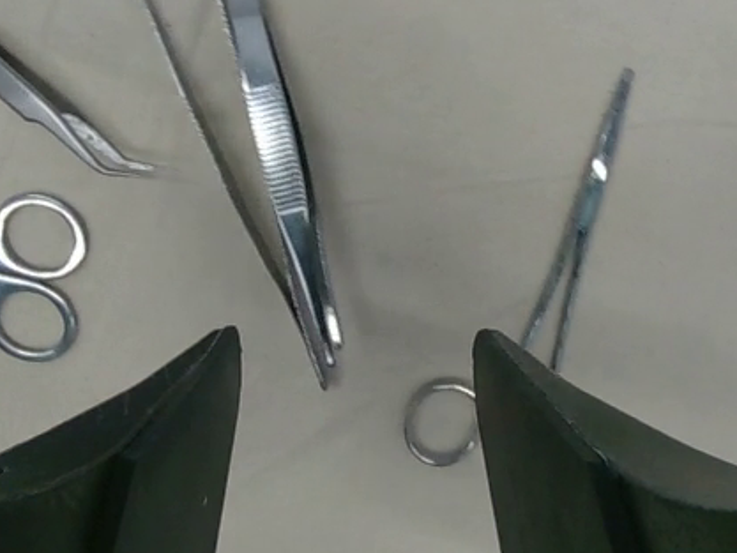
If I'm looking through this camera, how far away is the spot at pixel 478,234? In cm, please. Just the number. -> 19.8
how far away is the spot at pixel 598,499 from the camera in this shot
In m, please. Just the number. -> 0.073
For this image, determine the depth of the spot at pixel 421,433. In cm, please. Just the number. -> 21.6
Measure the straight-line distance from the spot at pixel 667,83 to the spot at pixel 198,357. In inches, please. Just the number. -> 5.6
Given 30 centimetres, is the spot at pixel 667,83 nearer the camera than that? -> Yes
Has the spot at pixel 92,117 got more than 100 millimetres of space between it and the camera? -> Yes
